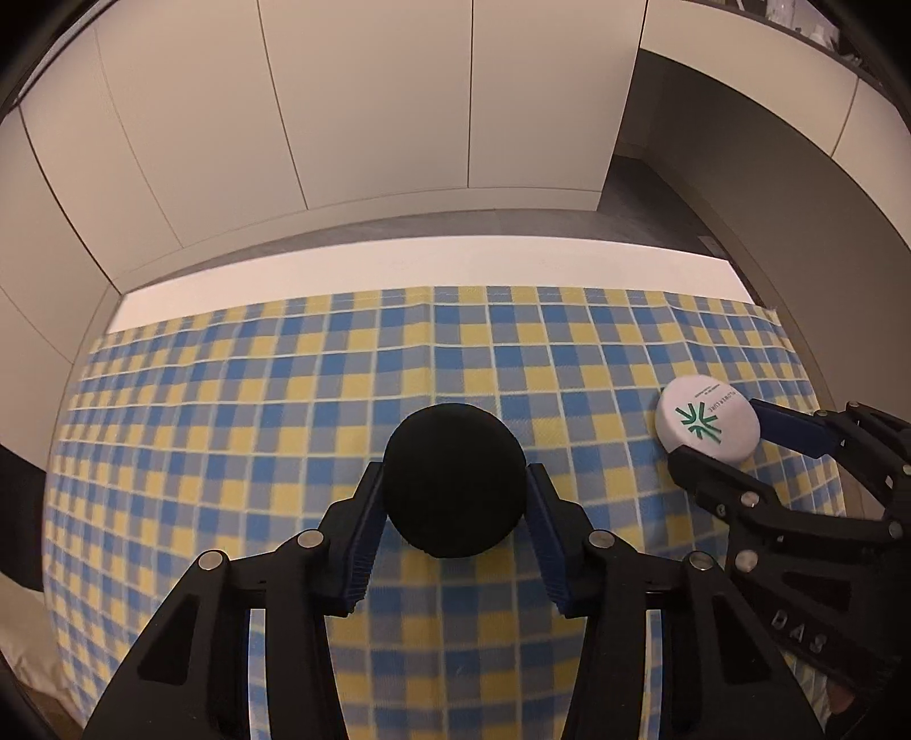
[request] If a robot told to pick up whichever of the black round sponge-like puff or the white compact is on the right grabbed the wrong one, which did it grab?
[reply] the black round sponge-like puff
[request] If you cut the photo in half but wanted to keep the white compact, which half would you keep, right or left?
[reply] right
